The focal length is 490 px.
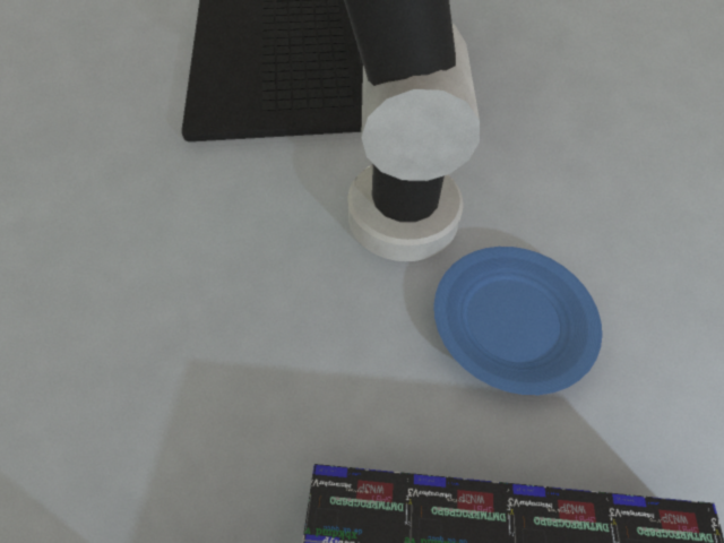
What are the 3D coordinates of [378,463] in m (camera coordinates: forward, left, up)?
(0.383, -0.013, -0.151)

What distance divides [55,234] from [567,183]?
0.549 meters

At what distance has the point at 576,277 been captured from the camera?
46.1cm

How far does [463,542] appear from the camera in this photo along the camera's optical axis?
0.306 m

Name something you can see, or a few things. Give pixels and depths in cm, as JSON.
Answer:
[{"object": "laptop", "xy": [273, 70], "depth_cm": 63.6}, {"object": "plate", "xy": [517, 320], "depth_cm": 44.8}]

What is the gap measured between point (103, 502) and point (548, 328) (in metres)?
0.389

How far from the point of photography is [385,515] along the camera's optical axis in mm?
315

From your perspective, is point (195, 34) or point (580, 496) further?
point (195, 34)

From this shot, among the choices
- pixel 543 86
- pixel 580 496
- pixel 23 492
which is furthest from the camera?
pixel 543 86

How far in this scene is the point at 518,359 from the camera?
0.427 metres

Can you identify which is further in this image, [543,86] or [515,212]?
[543,86]

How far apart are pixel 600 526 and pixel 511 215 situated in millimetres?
310

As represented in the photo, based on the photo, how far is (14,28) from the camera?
0.701 m

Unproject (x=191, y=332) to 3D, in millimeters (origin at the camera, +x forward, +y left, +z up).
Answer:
(445, 153, -54)

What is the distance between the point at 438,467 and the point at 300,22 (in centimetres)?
62.0

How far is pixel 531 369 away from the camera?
418 mm

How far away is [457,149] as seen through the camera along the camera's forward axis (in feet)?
1.227

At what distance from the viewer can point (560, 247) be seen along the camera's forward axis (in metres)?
0.500
